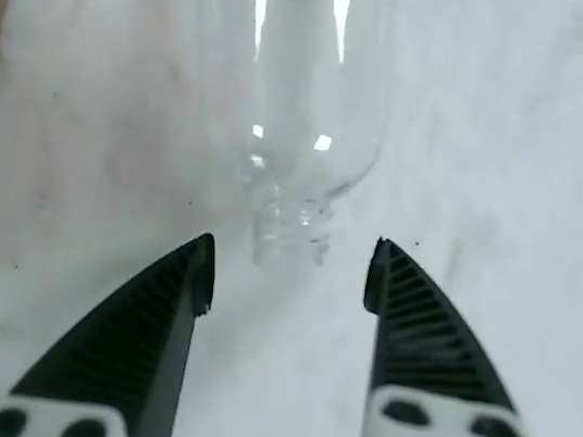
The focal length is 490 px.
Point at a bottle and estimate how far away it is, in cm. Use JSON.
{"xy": [299, 12], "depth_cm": 14.3}
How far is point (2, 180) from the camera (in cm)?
13.1
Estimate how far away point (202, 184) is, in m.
0.14
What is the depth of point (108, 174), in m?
0.14
